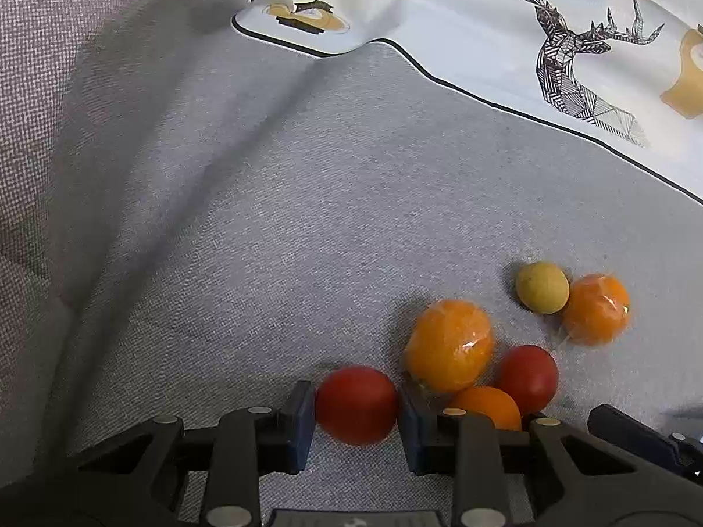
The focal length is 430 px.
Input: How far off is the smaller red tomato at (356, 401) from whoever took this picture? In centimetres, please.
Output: 14.1 cm
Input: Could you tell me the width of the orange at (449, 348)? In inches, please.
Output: 1.3 in
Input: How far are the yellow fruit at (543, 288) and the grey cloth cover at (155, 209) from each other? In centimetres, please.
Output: 19.4 cm
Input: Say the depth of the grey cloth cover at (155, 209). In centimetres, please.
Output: 18.8 cm
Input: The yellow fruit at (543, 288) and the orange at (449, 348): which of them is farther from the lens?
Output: the yellow fruit
